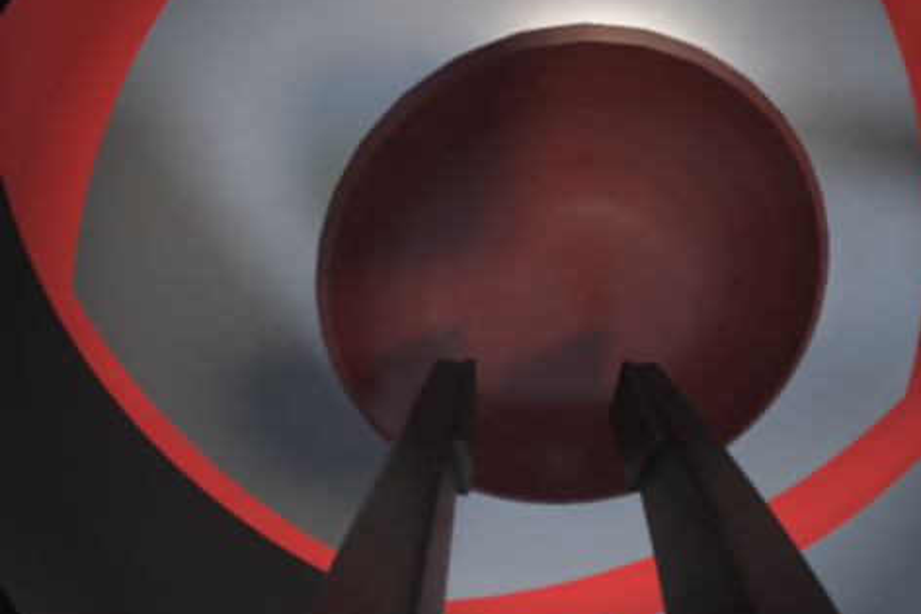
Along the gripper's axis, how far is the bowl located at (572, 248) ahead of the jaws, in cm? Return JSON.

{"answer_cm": 2.0}

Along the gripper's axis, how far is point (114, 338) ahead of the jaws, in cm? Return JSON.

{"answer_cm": 2.6}

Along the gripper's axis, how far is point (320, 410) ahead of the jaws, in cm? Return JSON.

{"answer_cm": 2.5}

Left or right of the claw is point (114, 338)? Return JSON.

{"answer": "left"}

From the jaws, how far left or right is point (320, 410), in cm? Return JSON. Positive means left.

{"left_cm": 7.6}

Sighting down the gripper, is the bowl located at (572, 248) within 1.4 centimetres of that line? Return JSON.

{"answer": false}

